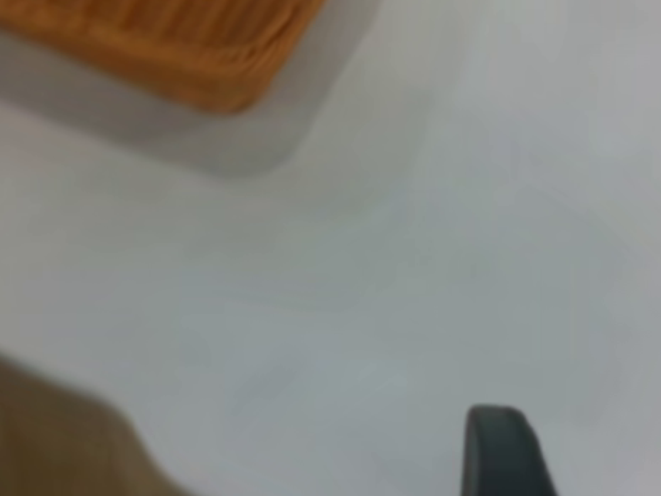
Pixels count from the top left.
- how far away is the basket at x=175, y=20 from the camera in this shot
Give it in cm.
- About 49.7 cm
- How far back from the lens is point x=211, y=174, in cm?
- About 47.0 cm
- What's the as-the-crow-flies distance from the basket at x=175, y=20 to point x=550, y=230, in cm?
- About 24.2 cm
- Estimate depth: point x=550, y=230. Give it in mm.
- About 469 mm
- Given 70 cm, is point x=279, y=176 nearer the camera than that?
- Yes
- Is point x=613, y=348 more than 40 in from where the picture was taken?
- No
